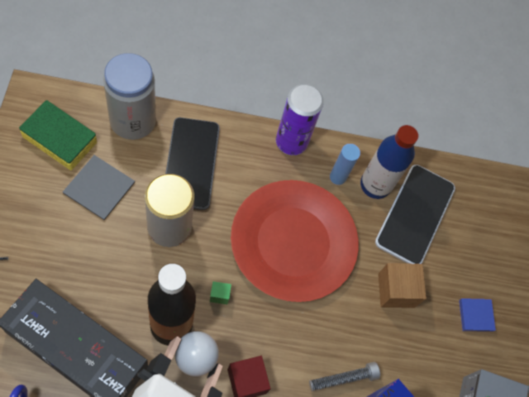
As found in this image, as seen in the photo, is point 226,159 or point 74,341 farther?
point 226,159

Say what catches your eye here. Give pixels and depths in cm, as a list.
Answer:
- block [402,285]: 102.4 cm
- bolt [347,377]: 99.6 cm

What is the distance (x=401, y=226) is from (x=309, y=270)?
0.164 meters

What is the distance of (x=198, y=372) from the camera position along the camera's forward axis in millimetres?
855

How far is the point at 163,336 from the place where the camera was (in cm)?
95.2

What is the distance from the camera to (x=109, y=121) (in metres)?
1.111

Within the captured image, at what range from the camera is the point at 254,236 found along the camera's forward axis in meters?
1.075

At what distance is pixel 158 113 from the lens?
1.145 metres

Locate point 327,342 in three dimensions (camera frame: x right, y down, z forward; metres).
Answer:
(0.091, 0.208, 1.032)

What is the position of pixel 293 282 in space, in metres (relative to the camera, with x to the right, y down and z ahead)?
(0.042, 0.123, 1.052)

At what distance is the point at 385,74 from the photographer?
7.750ft

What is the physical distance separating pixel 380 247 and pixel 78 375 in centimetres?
47.6

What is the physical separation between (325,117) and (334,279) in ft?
4.173

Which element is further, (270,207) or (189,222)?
(270,207)

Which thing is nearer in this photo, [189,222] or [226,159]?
[189,222]

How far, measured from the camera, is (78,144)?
1.075 m

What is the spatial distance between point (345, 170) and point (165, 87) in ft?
4.161

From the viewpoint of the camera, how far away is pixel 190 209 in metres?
0.965
